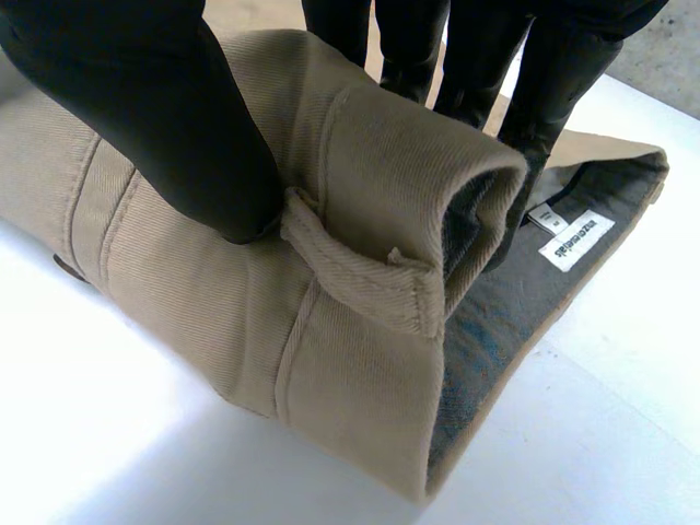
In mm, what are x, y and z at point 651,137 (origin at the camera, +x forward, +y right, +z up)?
(422, 302, 120)

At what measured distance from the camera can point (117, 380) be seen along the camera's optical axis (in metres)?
0.124

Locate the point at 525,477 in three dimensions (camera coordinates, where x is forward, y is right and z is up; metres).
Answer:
(0.137, 0.058, -0.070)

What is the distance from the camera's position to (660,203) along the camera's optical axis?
0.311 m

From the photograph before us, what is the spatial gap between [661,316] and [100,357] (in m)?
0.249

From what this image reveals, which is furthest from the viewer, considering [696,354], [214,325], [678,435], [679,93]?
[679,93]

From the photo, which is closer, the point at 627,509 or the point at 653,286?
the point at 627,509

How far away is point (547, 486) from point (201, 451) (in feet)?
0.354

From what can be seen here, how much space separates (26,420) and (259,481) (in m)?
0.064

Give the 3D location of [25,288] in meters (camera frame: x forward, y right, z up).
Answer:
(0.136, -0.102, -0.009)

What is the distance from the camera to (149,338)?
135mm

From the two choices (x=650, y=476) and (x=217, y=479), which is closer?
(x=217, y=479)

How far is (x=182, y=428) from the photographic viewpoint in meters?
0.120

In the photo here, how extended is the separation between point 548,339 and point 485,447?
0.215 ft

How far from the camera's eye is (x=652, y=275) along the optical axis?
241mm

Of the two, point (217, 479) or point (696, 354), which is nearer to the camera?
point (217, 479)

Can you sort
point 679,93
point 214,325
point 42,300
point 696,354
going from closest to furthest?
point 214,325 → point 42,300 → point 696,354 → point 679,93

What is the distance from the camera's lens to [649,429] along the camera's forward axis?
16.4cm

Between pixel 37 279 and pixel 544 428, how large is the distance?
0.588 ft

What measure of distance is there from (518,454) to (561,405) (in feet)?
0.105

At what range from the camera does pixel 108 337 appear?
5.18 inches

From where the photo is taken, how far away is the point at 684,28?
0.513 m

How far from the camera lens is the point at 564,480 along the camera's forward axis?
0.460 feet
